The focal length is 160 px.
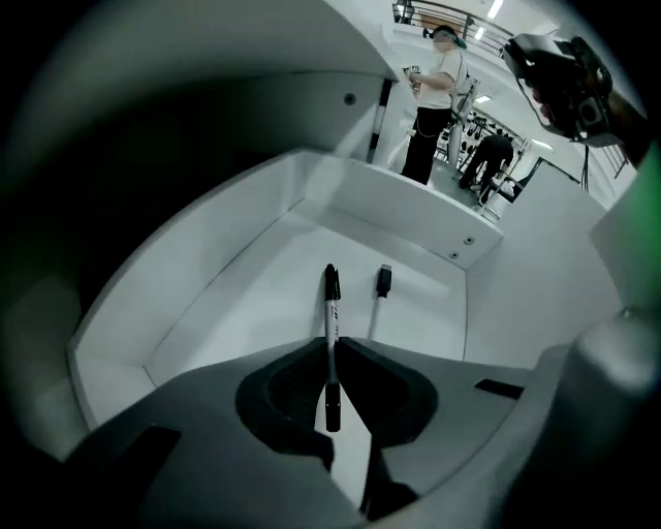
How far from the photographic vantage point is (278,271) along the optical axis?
15.8cm

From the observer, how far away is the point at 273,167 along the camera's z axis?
15.0 centimetres

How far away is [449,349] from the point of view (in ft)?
0.42

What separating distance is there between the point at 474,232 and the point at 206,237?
0.29 metres

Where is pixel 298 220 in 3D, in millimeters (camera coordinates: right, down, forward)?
(-43, -57, 202)

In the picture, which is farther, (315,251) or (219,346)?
(315,251)

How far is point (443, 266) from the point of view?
18.5 centimetres

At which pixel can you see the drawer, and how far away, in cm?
[243,301], 13.6 cm

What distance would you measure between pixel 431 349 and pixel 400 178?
18.8 cm

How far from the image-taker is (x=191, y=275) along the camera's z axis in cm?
11.5

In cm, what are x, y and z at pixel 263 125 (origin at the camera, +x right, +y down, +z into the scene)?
(-10.8, -22.1, 19.1)

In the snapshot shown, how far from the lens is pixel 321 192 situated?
21.6cm

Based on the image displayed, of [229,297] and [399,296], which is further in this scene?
[399,296]

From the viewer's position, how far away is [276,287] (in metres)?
0.15

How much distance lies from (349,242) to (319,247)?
38 millimetres

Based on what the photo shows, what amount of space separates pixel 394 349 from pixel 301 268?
0.383 feet

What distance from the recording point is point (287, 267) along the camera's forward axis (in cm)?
16.2

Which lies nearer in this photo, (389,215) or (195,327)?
(195,327)
